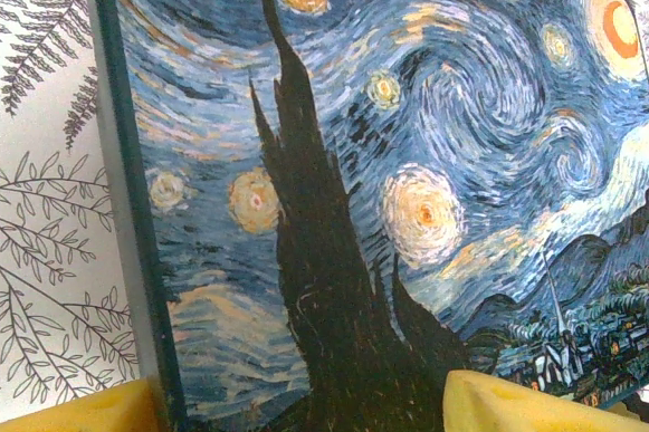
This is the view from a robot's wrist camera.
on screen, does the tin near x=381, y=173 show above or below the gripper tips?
above
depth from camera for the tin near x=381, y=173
3.7 inches
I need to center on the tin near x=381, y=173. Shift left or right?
right
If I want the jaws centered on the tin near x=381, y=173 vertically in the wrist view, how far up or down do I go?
1.7 inches up
